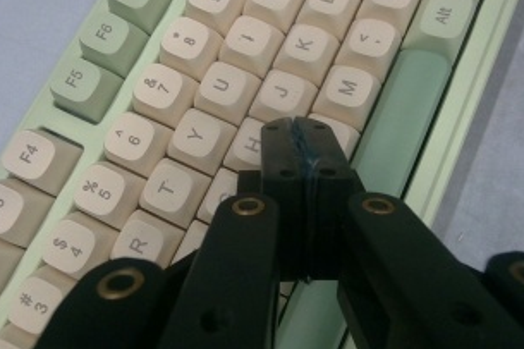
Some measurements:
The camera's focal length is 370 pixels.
Would the cream letter key at (210, 97) make it through a 0.038 meters-wide passage?
Yes.
What's the z-distance of the long green space bar at (389, 114) from the camera?
Approximately 0.11 meters.
In this picture, how far from the camera is the cream letter key at (210, 97)?
Approximately 0.12 meters.
